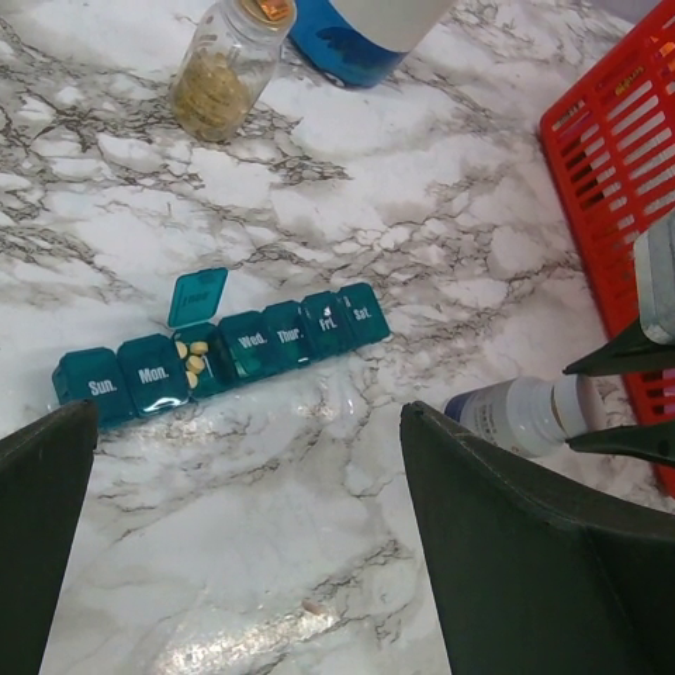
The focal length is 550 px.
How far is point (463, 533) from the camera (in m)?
0.102
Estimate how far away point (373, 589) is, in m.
0.325
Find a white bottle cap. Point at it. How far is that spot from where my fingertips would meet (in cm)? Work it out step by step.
Where the fingertips would meet: pixel (247, 413), depth ≈ 14.9 cm
White bottle cap: pixel (578, 404), depth ≈ 30.3 cm
Ahead = object depth − fingertip depth = 30.3 − 14.9 = 15.4 cm
Right of the fingertips ≈ 17.7 cm
Down from the fingertips ≈ 1.5 cm
Total distance = √(ahead² + right² + down²) = √(15.4² + 17.7² + 1.5²) = 23.5 cm
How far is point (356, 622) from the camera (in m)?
0.314
